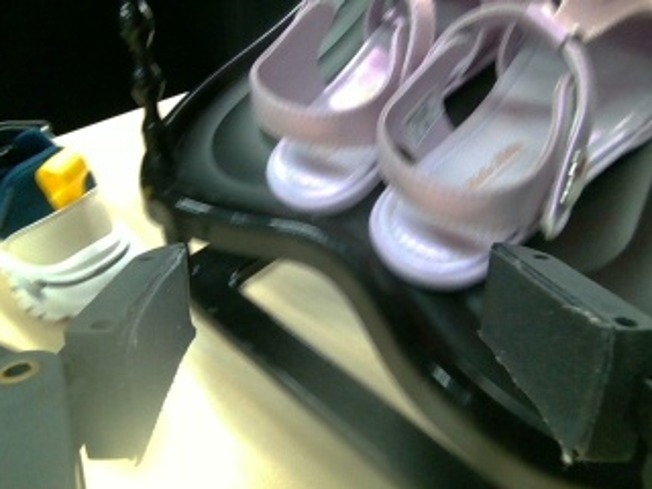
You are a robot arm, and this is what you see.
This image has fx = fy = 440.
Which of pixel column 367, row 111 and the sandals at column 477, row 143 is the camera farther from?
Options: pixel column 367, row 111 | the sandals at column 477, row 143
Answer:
the sandals at column 477, row 143
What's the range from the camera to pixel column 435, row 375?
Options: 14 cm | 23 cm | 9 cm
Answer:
14 cm
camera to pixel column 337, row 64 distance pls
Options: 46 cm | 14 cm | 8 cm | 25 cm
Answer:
25 cm
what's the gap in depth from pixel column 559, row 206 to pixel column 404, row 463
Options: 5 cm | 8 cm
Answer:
8 cm
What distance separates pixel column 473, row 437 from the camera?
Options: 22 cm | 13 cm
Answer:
13 cm
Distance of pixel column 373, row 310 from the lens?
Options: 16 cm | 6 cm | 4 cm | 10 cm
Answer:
16 cm
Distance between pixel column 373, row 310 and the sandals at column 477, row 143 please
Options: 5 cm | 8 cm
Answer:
8 cm
